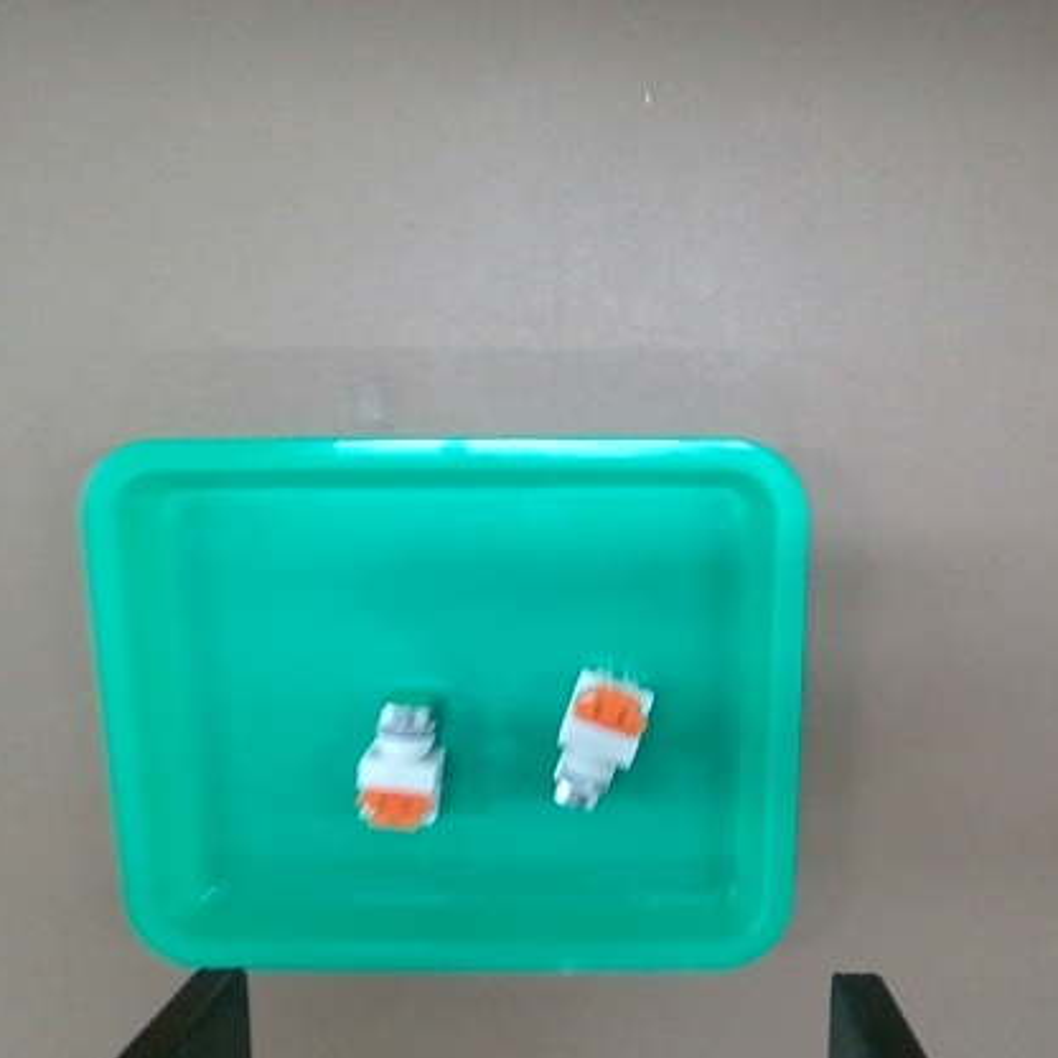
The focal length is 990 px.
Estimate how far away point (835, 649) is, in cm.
48.8
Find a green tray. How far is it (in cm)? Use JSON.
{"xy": [278, 583], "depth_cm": 48.1}
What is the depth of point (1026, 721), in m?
0.496
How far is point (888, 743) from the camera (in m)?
0.499
